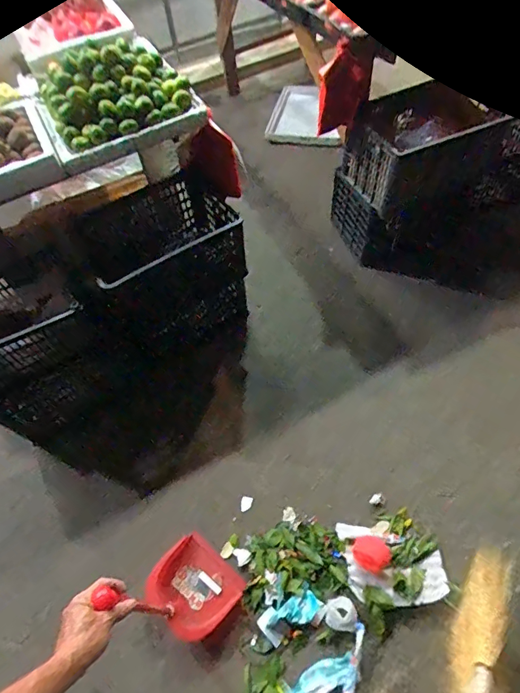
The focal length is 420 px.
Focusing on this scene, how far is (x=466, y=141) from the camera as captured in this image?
1622 mm

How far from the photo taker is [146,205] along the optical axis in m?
1.506

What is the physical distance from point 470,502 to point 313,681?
713mm

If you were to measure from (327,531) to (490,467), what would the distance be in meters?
0.600

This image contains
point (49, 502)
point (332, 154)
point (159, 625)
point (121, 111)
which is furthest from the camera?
point (332, 154)

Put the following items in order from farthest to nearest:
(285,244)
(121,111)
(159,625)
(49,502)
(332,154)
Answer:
(332,154) → (285,244) → (49,502) → (159,625) → (121,111)

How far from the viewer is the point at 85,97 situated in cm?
113.4

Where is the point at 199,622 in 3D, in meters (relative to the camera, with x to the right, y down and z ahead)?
(-0.178, 0.810, 1.244)

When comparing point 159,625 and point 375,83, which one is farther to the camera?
point 375,83

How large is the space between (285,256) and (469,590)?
1.599 m

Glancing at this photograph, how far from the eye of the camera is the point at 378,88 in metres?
1.684

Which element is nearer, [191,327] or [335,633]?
[335,633]

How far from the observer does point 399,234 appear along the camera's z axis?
5.643 feet

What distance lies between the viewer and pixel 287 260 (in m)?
2.187

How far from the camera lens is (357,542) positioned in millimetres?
1299

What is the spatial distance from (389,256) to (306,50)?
0.855 meters

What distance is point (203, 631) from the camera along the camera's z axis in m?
1.230

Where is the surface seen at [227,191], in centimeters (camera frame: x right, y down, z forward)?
(-10.9, -52.5, 144.1)

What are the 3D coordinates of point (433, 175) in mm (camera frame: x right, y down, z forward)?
(672, -660, 1641)

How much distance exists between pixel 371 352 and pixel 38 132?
1287 millimetres

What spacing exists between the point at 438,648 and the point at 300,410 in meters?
0.799

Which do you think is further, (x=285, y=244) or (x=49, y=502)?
(x=285, y=244)

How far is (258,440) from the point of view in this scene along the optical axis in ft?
5.025
